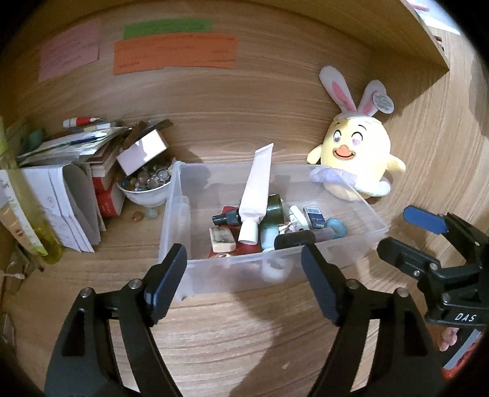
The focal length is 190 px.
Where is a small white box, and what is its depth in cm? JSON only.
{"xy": [152, 143], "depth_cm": 23.1}
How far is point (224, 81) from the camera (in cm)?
27.0
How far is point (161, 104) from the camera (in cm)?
26.1
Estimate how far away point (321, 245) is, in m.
0.161
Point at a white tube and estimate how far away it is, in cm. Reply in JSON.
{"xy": [252, 211], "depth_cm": 21.9}
